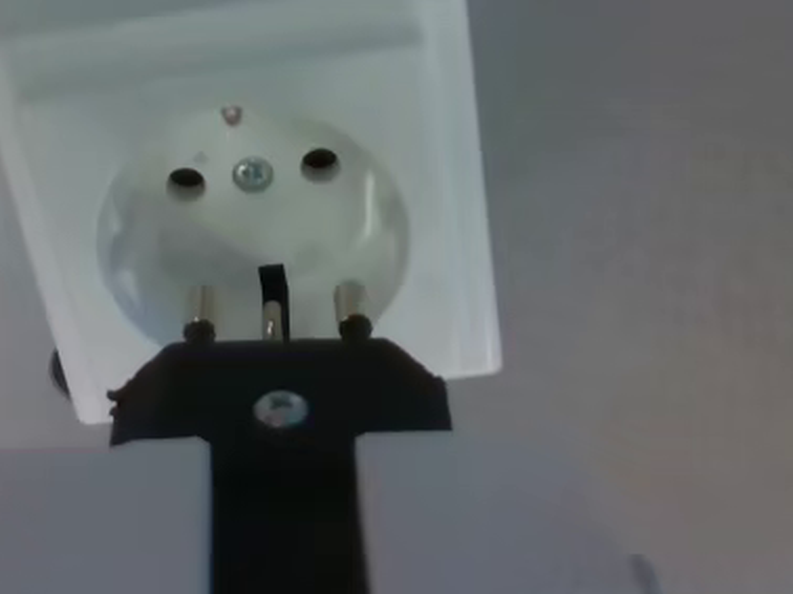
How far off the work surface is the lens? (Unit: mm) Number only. 187
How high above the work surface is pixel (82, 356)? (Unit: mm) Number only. 47
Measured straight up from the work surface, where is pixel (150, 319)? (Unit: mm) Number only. 47
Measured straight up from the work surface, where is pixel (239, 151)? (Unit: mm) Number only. 32
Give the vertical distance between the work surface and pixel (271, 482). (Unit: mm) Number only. 105
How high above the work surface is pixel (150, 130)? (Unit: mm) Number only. 48
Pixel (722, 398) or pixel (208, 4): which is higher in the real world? pixel (208, 4)
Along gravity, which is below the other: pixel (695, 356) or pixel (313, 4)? pixel (695, 356)
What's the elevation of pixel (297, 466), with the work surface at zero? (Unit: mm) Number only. 104
